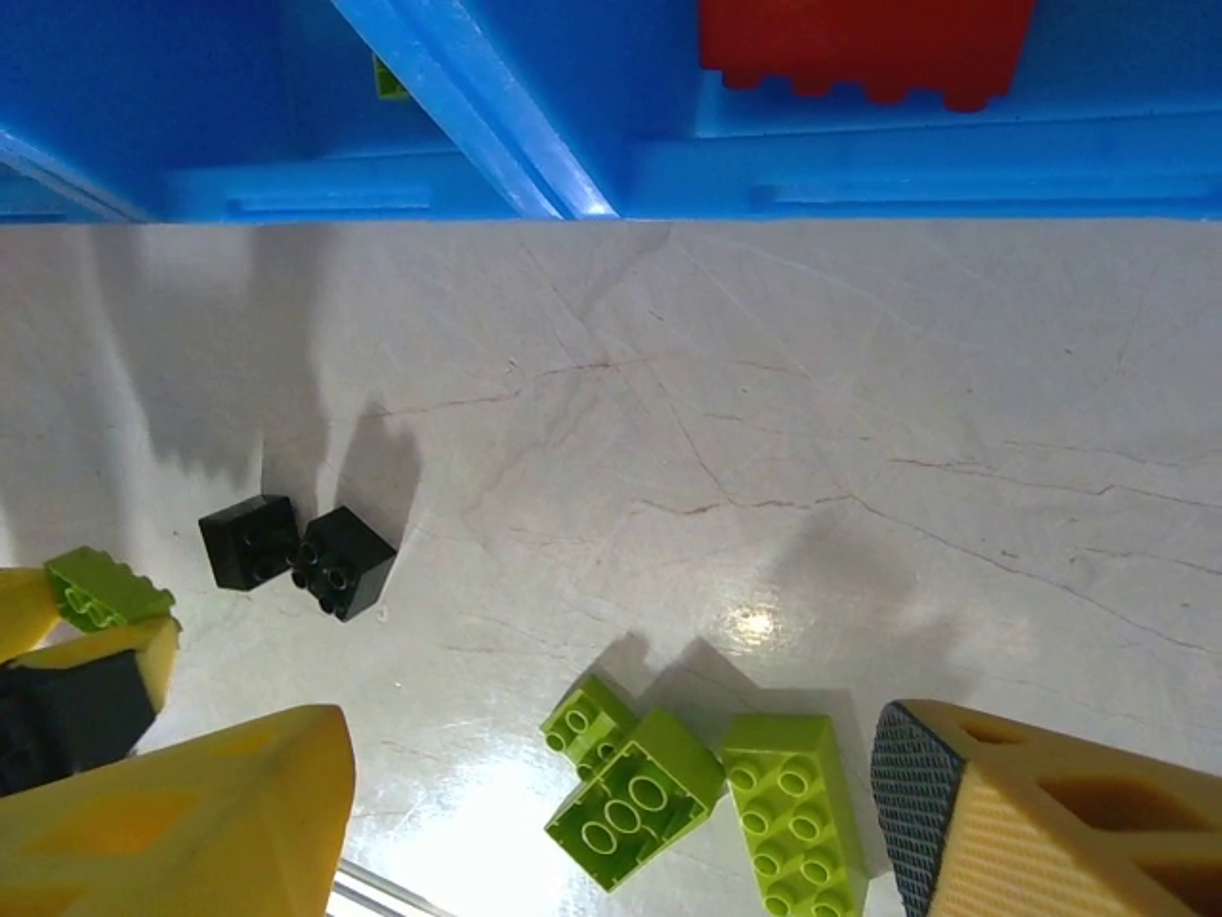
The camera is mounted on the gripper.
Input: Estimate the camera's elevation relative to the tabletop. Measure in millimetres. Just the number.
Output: 206
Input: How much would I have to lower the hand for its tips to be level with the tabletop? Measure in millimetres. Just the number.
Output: 139
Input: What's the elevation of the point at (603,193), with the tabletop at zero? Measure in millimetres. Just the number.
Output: 61
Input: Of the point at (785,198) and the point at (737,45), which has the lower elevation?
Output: point at (737,45)
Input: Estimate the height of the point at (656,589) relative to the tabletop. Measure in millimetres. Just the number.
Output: 0
